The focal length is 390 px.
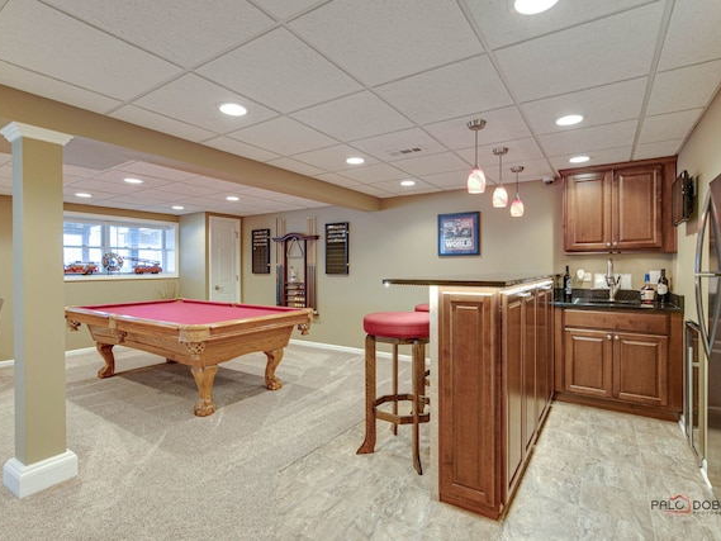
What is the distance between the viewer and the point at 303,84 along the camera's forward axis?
2182 millimetres

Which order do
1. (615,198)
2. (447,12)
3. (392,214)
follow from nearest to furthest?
(447,12)
(615,198)
(392,214)

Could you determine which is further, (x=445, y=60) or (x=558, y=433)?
(x=558, y=433)

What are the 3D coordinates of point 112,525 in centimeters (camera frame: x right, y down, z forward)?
(-127, 131, 203)

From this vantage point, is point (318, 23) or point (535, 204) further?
point (535, 204)

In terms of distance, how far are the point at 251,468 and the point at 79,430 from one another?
167 centimetres

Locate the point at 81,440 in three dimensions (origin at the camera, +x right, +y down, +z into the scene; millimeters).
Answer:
(-2122, 1294, 3029)

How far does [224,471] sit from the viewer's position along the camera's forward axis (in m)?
2.55

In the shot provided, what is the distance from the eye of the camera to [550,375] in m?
3.65

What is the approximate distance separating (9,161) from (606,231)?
5.86 metres

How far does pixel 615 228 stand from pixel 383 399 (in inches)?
115

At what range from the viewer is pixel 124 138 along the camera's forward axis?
8.95 ft

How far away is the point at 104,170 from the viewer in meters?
3.91

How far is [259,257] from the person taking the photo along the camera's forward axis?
7.21m

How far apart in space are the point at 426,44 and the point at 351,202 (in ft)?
11.2

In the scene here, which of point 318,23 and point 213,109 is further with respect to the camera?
point 213,109

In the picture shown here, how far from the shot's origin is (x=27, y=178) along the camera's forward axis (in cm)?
232

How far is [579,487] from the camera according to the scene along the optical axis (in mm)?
2314

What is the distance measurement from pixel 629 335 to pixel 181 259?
7.04m

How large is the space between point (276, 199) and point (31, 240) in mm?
3552

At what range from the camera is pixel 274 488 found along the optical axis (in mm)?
2354

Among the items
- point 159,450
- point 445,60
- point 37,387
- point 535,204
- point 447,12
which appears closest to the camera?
point 447,12

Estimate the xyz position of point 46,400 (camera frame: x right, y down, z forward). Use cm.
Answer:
(-191, 79, 242)
